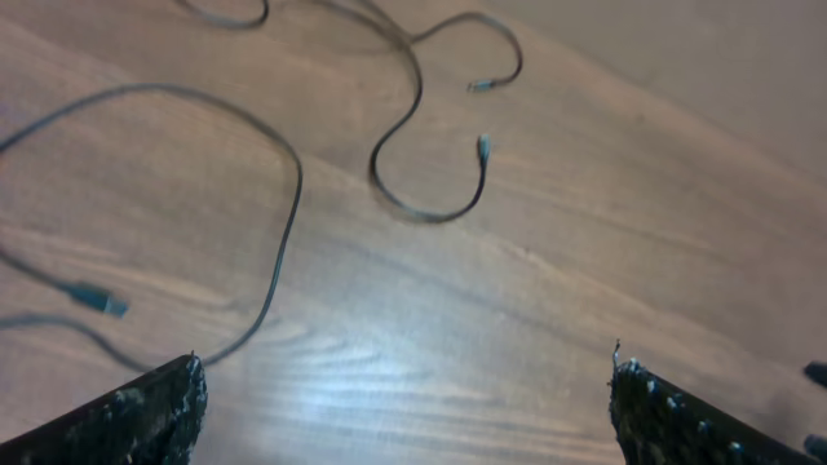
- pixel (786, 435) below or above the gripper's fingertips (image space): below
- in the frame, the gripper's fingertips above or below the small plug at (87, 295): below
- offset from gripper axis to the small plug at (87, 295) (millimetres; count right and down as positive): [-257, 115]
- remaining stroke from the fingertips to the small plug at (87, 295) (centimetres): 20.0
